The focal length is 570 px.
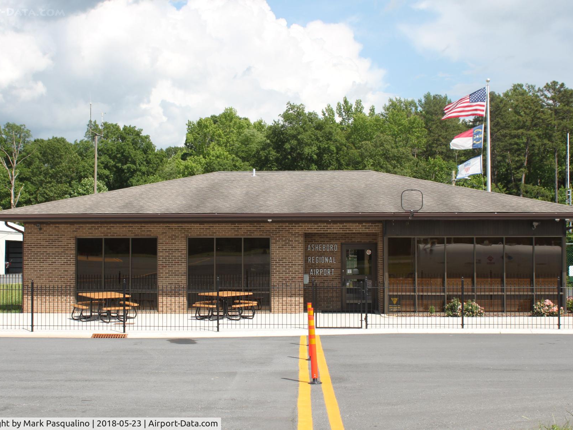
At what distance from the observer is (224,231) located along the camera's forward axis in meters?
18.0

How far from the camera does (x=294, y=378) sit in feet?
30.5

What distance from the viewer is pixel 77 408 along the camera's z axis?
737 cm

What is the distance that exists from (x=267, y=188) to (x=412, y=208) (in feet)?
18.3

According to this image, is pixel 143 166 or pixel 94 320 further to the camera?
pixel 143 166

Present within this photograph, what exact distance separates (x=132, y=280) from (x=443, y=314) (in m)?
9.82

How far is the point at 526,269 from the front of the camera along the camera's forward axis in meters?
17.9

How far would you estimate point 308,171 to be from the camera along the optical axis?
23.6m

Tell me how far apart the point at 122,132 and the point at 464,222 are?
52.4 metres

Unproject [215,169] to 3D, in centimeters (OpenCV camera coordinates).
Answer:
(-737, -474, 5866)

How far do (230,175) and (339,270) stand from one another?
23.6 ft

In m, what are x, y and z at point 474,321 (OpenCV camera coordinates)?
(5.41, 3.06, 16.32)

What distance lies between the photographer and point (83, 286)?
17.9 meters

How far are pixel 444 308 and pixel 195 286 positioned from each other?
25.8 feet

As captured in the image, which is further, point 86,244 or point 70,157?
point 70,157

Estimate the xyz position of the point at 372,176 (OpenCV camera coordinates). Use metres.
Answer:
(3.52, -1.57, 23.08)

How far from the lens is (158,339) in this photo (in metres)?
13.2

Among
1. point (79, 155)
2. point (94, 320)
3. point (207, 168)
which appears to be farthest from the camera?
point (79, 155)

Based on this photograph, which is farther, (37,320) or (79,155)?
(79,155)

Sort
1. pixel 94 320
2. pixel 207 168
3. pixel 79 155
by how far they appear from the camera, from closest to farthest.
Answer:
pixel 94 320 → pixel 207 168 → pixel 79 155

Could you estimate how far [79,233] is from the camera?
17964mm

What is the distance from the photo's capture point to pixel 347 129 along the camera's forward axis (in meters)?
75.1

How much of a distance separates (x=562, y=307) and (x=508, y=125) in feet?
163
